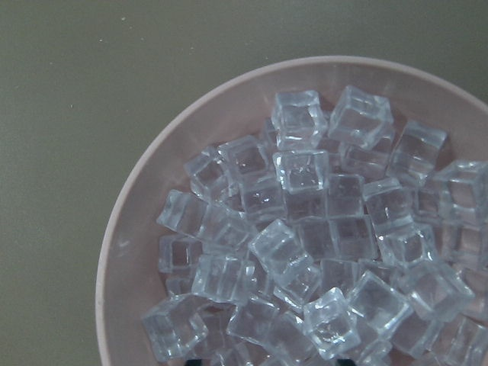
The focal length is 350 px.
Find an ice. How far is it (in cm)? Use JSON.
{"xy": [361, 116], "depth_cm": 17.4}
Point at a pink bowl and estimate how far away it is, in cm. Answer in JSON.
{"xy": [232, 110], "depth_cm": 17.4}
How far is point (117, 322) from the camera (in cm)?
15.1
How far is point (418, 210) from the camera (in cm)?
18.4
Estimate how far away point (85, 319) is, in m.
0.239
